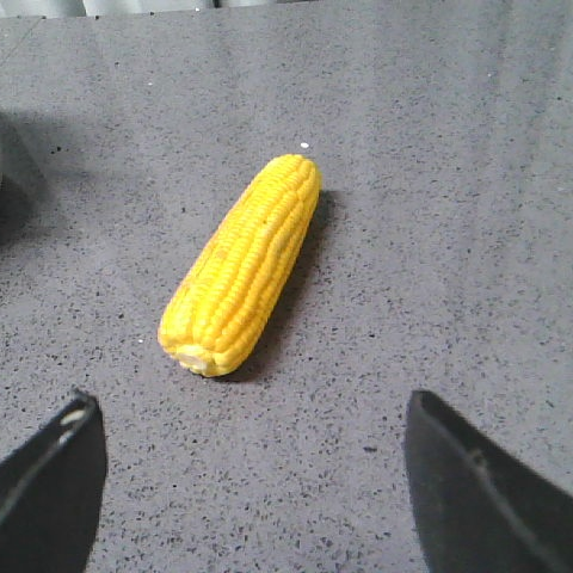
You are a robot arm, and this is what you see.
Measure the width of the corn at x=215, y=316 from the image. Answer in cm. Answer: 4.8
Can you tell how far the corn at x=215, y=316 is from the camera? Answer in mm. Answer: 286
